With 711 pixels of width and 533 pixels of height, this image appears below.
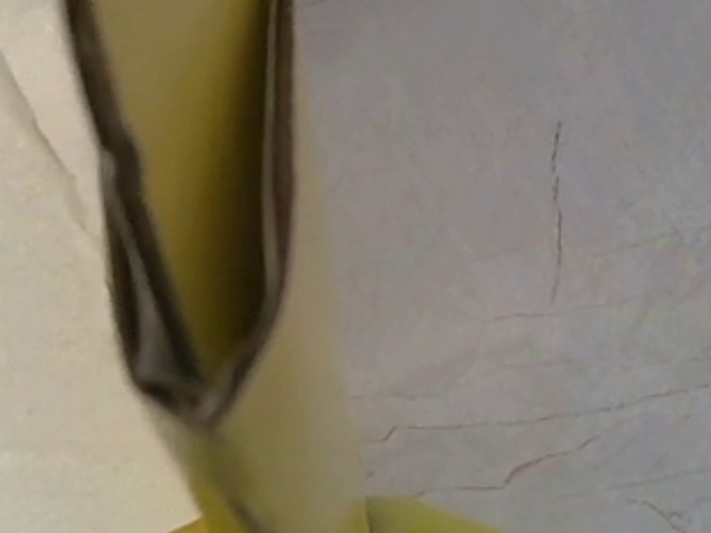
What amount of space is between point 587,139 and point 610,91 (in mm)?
14

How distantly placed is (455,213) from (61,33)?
4.00 inches

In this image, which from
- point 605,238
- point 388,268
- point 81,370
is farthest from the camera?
point 605,238

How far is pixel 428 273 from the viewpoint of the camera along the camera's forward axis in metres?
0.222

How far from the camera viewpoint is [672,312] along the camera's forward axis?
24.7 centimetres

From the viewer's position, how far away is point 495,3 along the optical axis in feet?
0.727

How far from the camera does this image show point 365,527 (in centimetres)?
8.4

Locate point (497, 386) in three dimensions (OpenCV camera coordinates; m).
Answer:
(0.035, 0.030, 0.231)

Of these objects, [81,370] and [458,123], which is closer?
[81,370]

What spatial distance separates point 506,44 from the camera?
0.224 metres

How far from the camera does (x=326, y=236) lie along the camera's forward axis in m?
0.210

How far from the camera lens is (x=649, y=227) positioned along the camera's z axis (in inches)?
9.54

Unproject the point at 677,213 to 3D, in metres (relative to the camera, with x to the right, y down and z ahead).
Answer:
(0.087, -0.015, 0.245)

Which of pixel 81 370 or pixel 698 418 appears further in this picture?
pixel 698 418

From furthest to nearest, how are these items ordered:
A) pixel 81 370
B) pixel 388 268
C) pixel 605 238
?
pixel 605 238 → pixel 388 268 → pixel 81 370

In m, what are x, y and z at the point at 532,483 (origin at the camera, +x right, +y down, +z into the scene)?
(0.045, 0.055, 0.236)

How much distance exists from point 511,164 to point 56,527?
13.3cm

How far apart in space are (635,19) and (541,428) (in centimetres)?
10.9

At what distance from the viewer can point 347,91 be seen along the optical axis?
21.1cm

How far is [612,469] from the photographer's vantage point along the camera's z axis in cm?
24.4

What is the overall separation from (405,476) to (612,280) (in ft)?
0.244

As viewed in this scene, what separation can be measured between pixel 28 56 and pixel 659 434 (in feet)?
0.607

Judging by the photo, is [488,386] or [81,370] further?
[488,386]
